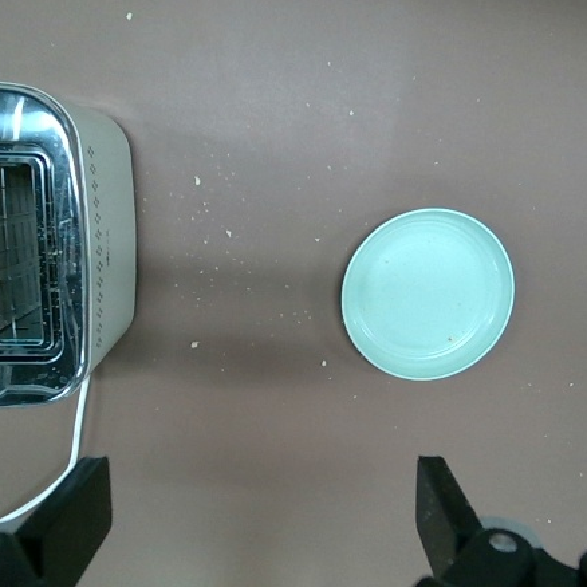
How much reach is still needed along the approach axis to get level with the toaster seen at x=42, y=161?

Estimated 221 millimetres.

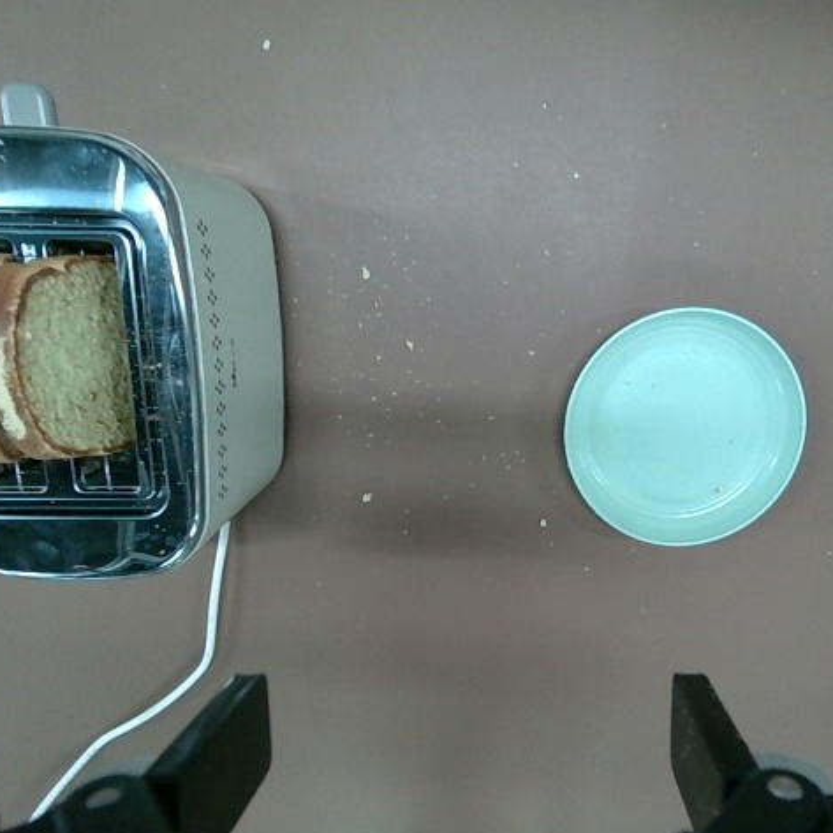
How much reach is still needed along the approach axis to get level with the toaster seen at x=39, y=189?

Estimated 199 millimetres.

